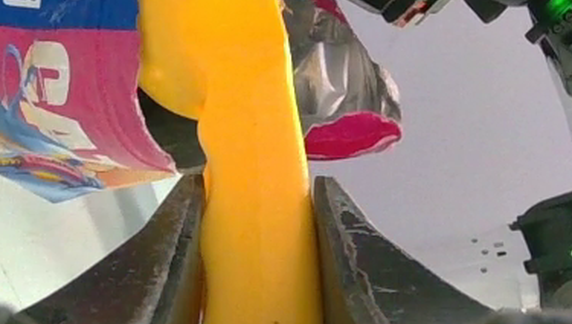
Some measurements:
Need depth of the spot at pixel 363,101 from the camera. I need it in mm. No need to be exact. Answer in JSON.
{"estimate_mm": 316}
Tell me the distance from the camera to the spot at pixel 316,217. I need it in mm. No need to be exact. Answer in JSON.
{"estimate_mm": 123}
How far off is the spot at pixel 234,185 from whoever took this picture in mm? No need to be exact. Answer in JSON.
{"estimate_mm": 126}
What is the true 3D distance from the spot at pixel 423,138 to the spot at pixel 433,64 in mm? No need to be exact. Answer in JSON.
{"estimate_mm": 107}
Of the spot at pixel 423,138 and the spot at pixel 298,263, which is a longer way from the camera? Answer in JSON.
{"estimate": "spot at pixel 423,138"}
